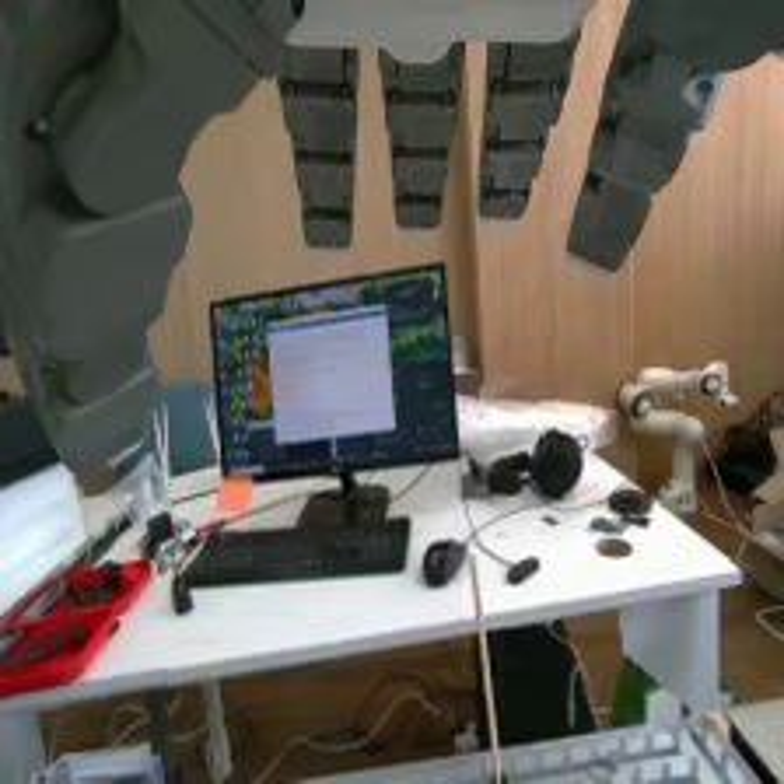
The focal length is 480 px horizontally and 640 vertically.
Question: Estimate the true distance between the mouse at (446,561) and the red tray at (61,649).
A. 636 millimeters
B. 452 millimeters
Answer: A. 636 millimeters

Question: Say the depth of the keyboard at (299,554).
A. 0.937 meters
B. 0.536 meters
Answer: A. 0.937 meters

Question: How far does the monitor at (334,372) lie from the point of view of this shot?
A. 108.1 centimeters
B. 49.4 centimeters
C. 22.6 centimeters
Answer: A. 108.1 centimeters

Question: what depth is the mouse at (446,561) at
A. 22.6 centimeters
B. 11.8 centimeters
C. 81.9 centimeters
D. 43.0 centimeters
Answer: C. 81.9 centimeters

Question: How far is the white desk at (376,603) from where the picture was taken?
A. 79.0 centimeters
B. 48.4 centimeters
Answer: A. 79.0 centimeters

